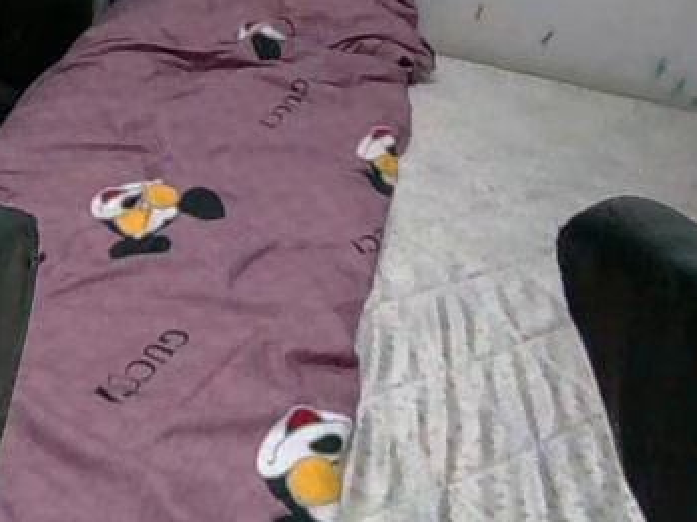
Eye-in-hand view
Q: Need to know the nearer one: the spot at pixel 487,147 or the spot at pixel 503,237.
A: spot at pixel 503,237
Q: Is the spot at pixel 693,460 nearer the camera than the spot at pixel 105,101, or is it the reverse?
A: spot at pixel 693,460
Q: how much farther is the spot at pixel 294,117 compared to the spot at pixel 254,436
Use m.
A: 0.405
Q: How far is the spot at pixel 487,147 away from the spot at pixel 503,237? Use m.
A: 0.214
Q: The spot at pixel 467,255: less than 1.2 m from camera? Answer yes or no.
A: Yes.
